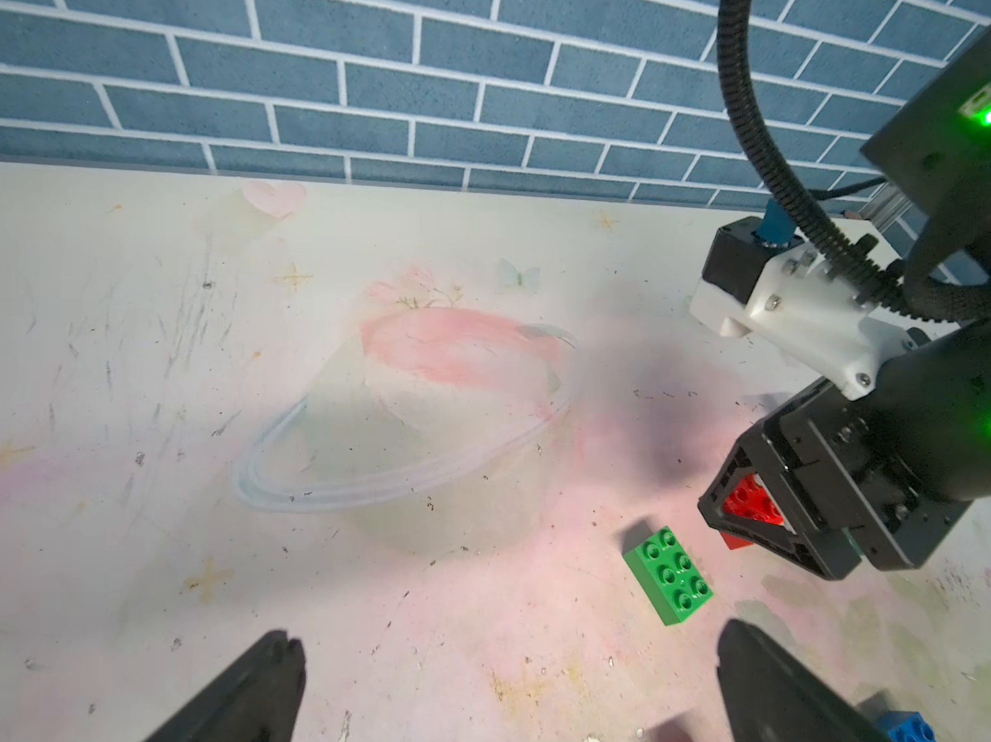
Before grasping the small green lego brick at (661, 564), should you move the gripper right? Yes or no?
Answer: yes
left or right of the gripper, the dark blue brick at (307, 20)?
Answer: left
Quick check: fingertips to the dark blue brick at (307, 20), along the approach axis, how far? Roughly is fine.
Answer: approx. 14 in
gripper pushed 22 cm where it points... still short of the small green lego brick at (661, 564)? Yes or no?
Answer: no
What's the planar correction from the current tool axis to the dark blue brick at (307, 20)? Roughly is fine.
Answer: 6 in left, 7 in up
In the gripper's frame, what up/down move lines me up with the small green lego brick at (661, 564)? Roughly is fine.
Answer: 5 in down
